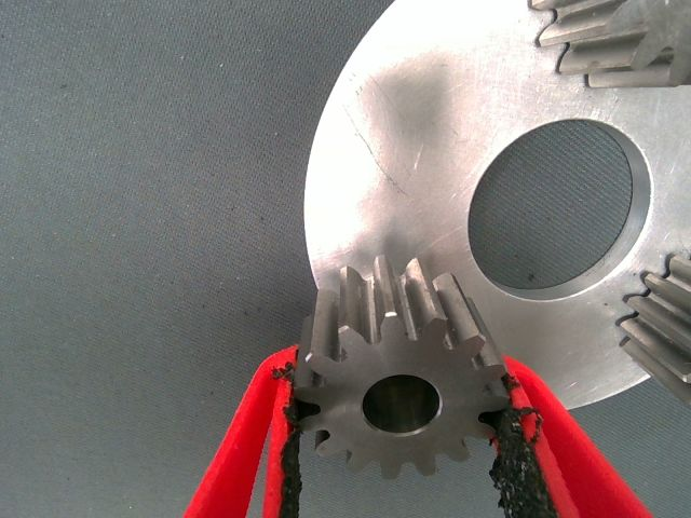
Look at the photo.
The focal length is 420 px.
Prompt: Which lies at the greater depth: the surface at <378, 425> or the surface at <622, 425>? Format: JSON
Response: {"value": "surface at <622, 425>"}

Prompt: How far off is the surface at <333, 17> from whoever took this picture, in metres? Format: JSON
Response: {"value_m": 0.101}

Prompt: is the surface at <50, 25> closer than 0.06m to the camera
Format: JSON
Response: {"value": false}

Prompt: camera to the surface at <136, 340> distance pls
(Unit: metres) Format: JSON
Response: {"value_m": 0.130}

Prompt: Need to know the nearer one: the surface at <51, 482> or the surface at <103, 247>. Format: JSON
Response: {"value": "surface at <103, 247>"}

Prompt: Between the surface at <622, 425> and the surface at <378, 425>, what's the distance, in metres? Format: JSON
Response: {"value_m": 0.122}

